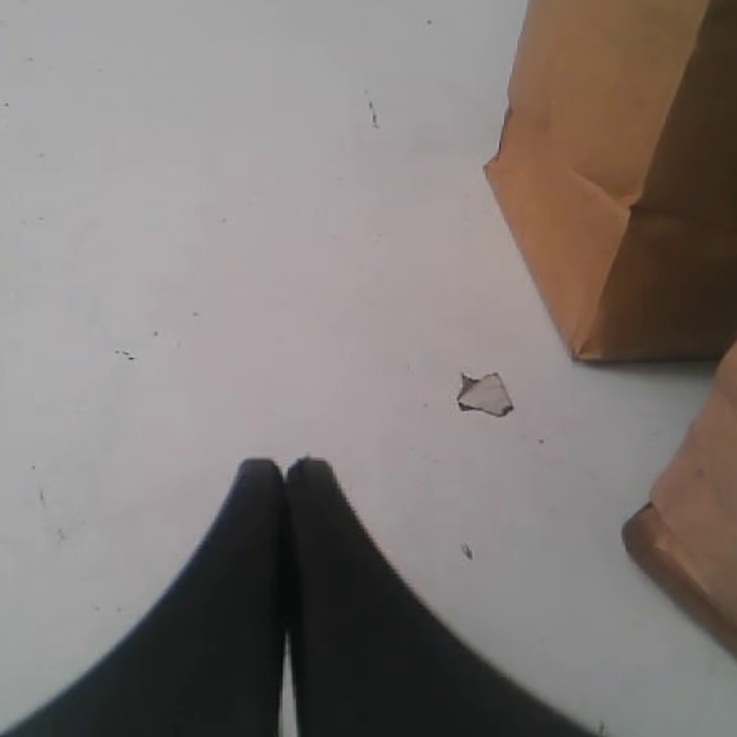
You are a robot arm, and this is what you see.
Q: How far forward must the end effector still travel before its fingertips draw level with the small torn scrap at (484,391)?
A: Around 18.0 cm to go.
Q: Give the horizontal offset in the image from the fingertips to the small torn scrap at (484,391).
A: Roughly 8.0 cm right.
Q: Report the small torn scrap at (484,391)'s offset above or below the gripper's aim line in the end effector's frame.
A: Move the gripper 7.1 cm down.
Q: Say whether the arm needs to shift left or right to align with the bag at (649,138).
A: Going by the photo, right.
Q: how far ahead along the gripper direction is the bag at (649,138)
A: Approximately 15.0 cm.
